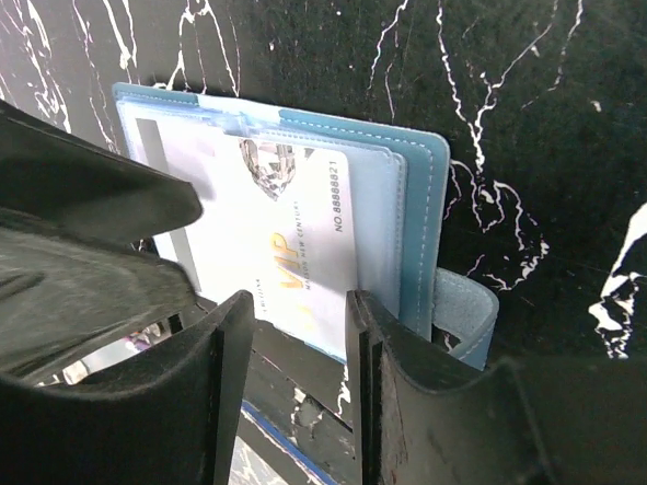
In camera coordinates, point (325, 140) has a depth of 4.9 inches.
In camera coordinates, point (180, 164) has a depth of 6.8 inches.
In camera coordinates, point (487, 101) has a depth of 3.9 inches.
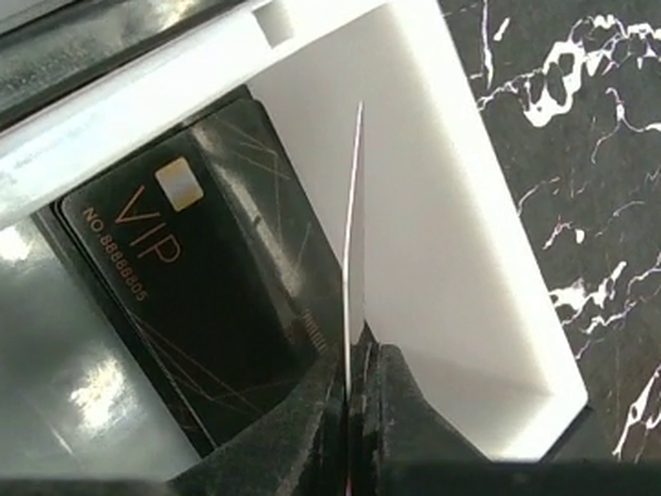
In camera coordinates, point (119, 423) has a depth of 7.5 inches.
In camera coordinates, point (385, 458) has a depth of 3.3 inches.
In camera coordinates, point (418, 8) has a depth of 5.3 inches.
